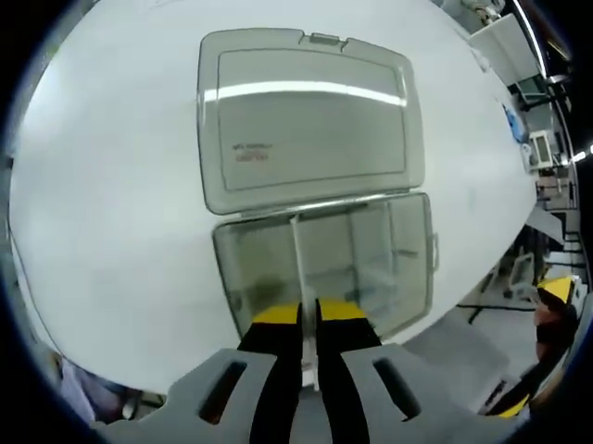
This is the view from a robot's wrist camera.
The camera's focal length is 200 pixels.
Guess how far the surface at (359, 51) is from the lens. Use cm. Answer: Roughly 10.5 cm
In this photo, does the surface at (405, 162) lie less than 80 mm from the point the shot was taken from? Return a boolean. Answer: False
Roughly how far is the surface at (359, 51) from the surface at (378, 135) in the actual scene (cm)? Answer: Roughly 7.0 cm
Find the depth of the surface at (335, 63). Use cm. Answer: Roughly 10.6 cm
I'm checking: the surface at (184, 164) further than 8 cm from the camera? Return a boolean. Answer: True
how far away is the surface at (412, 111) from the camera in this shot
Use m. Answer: Roughly 0.133 m
